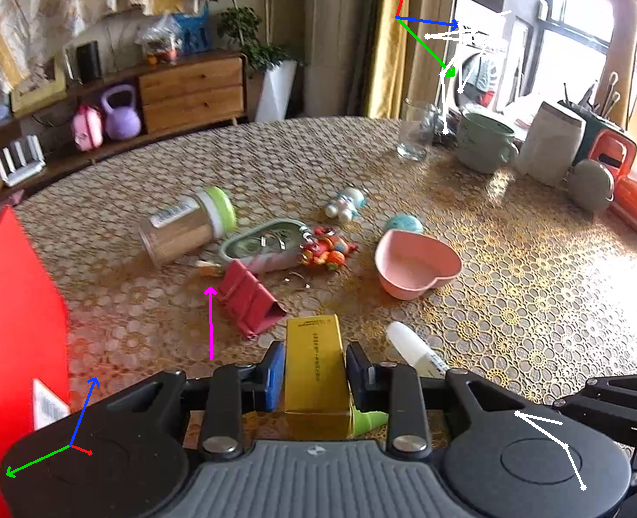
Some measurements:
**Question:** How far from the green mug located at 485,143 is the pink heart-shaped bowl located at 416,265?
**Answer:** 25.8 centimeters

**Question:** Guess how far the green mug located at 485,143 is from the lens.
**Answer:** 39.3 centimeters

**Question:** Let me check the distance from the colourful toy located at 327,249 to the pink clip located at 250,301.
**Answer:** 7.9 centimeters

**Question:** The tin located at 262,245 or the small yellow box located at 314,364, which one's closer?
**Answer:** the small yellow box

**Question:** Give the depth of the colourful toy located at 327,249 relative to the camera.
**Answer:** 25.9 centimeters

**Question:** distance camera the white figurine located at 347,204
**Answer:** 30.6 centimeters

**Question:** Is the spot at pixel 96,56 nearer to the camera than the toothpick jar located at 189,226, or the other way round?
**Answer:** the toothpick jar located at 189,226

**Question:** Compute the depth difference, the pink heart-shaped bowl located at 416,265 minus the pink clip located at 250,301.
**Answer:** 5.7 centimeters

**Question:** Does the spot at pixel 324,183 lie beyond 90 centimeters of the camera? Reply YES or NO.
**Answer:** NO

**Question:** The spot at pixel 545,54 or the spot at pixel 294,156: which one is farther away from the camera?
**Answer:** the spot at pixel 545,54

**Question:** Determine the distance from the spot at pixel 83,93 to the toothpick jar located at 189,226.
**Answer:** 141.4 centimeters

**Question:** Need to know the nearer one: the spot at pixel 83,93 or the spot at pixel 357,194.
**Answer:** the spot at pixel 357,194

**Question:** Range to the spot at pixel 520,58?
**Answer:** 190.7 centimeters

